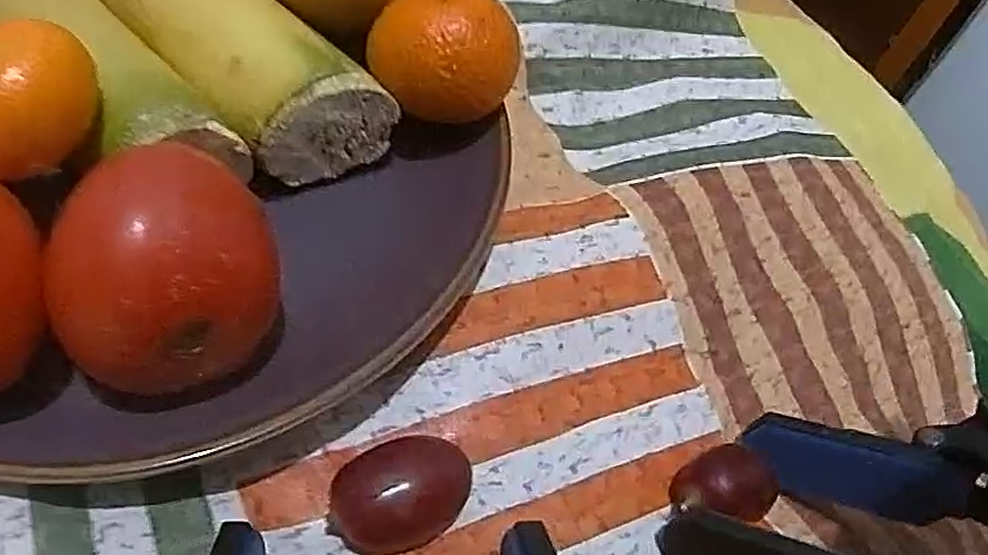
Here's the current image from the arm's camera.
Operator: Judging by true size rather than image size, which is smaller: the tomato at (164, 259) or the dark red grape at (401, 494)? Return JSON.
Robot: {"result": "dark red grape"}
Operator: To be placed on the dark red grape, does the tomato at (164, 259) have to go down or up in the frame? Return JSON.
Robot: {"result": "down"}
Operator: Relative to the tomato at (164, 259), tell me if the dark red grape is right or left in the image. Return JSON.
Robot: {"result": "right"}
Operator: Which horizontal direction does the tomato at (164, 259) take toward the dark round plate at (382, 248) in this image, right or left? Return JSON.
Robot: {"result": "right"}
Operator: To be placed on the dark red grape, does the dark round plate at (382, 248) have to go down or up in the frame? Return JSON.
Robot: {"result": "down"}
